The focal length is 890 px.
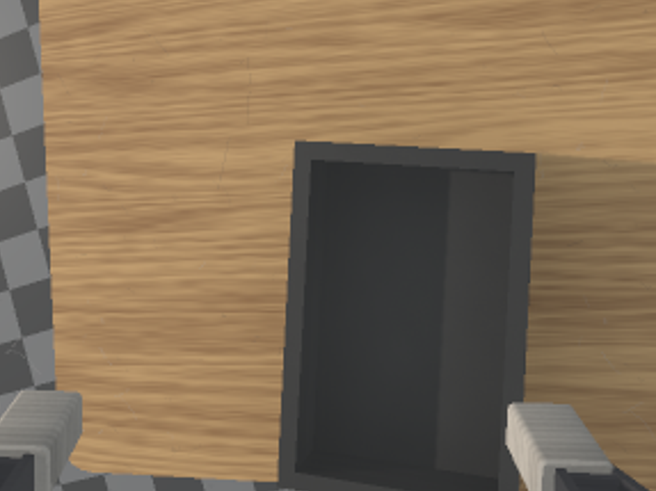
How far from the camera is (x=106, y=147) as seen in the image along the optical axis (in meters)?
0.329

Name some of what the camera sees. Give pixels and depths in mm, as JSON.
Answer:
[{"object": "tray", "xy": [405, 325], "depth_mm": 306}]

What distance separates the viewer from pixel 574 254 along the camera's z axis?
0.962ft

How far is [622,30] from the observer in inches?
11.10

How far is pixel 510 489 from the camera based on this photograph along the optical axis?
0.281 m
